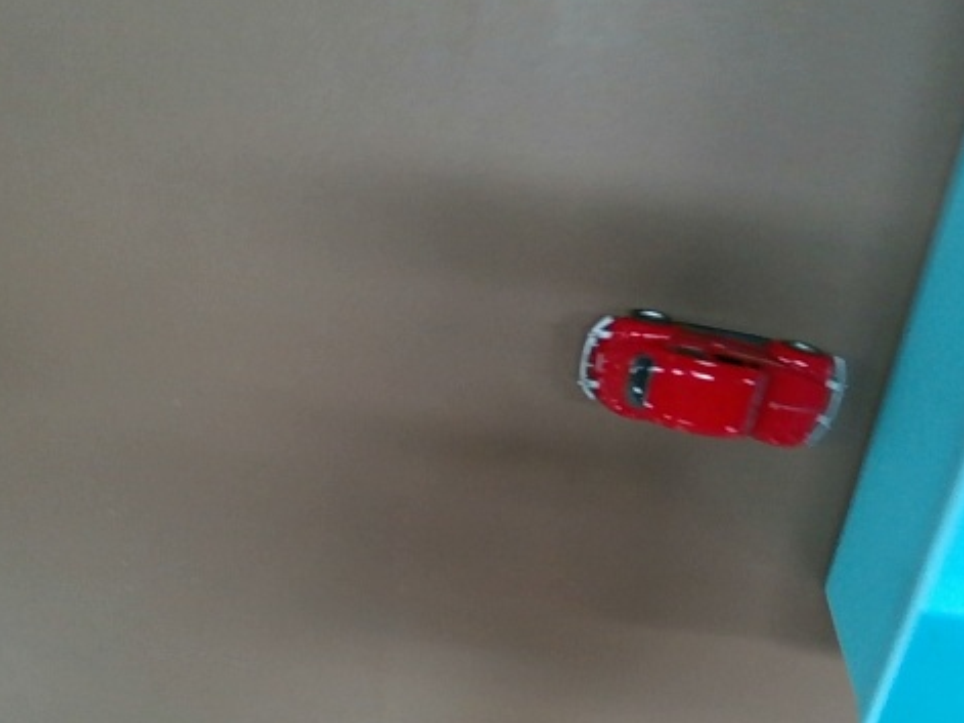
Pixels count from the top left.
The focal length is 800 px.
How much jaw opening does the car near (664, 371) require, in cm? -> 4.8 cm
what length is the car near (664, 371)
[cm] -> 11.3 cm
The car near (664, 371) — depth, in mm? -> 328 mm
